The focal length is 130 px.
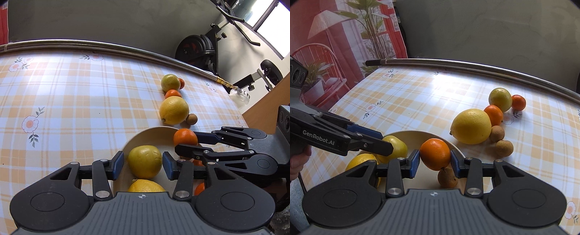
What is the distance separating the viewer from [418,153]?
0.433 feet

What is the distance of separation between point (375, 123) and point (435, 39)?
1.397 meters

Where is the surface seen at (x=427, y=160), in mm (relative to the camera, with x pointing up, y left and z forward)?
(-41, 6, 132)

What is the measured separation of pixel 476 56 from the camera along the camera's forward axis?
1.260 m

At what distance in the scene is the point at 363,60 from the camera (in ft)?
2.392

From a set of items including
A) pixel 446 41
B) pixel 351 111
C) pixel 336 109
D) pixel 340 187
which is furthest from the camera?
pixel 446 41

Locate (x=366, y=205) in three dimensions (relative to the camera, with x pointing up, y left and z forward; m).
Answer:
(-0.036, 0.028, 0.043)

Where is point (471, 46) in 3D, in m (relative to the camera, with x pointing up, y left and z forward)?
(0.746, -0.386, 1.199)

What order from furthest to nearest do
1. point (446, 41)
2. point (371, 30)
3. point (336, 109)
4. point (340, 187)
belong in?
point (446, 41) > point (371, 30) > point (336, 109) > point (340, 187)

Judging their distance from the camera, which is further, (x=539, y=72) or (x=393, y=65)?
(x=539, y=72)

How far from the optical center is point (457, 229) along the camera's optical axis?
0.111ft

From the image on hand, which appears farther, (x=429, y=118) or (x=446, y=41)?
(x=446, y=41)

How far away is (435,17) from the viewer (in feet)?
3.709

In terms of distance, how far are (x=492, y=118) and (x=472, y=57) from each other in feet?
4.263

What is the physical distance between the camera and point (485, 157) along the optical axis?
7.60 inches

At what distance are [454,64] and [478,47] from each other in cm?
104.8

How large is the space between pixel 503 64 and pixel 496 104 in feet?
3.992

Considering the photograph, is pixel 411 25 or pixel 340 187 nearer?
pixel 340 187

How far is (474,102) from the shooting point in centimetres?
28.1

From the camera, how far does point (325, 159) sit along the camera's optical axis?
0.232 metres

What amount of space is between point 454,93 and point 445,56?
1.319 metres

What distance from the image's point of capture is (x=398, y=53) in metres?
0.891

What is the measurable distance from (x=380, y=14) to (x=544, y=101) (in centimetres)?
98.5
